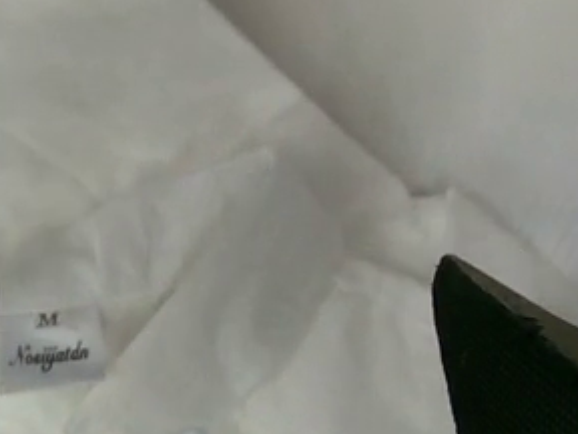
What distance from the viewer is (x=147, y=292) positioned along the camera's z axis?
255 millimetres

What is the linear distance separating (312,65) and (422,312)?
104mm

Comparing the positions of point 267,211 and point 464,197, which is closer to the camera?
point 267,211

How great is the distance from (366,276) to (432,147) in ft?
0.183

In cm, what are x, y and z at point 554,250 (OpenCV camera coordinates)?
(10.0, 1.2, 30.6)

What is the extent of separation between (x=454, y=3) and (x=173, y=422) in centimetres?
18.7

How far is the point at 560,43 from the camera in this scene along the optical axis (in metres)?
0.301

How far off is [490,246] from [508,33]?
0.267ft

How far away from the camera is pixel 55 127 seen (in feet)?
0.842

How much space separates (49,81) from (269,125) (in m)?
0.075

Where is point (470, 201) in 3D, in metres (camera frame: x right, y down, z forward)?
(0.069, -0.006, 0.307)

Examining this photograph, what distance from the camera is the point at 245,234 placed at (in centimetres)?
26.0

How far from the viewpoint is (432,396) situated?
0.297 m

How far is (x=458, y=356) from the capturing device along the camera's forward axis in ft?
0.495

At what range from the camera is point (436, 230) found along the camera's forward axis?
309 mm

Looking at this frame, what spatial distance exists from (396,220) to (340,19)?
0.082m

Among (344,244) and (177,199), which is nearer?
(177,199)

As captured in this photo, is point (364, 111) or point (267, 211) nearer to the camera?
point (267, 211)

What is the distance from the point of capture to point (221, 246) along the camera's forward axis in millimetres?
258

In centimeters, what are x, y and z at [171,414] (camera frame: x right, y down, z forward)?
(-3.9, 6.6, 26.5)

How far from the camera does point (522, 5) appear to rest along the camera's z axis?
0.991ft
